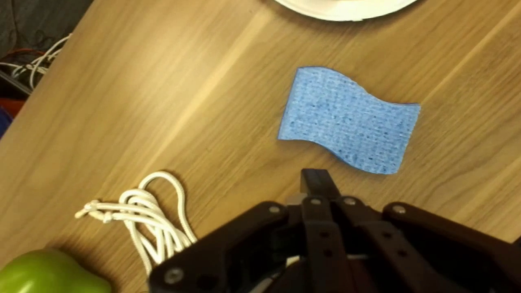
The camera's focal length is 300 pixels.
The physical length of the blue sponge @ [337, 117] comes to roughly 11.1 cm.
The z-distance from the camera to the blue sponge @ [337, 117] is 26.0 cm.
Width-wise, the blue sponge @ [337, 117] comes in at 6.2 cm.
